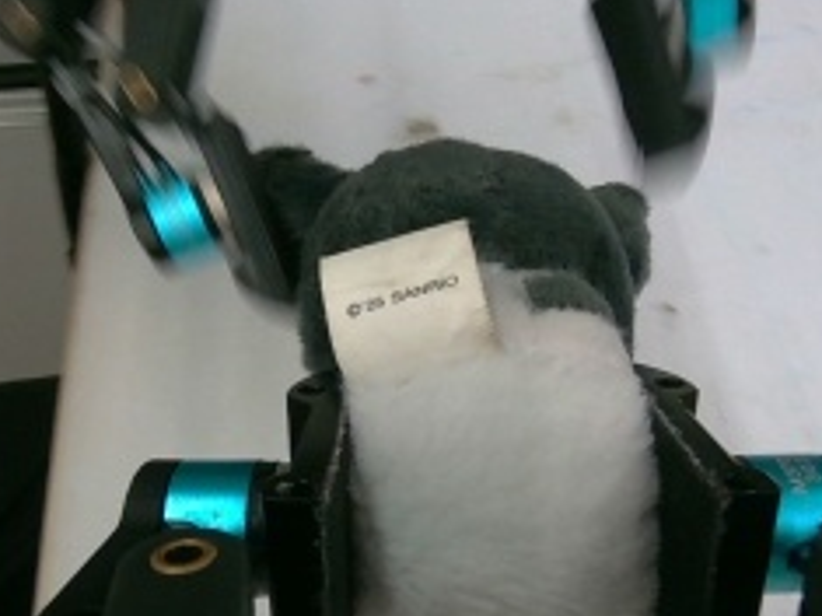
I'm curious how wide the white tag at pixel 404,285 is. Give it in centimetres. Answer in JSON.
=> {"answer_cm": 1.9}
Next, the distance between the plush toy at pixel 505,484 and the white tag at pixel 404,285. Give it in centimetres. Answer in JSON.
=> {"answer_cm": 2.8}
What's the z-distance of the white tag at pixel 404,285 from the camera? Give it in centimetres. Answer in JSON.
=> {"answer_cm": 9.5}
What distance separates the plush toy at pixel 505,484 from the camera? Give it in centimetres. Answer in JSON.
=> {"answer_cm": 8.7}
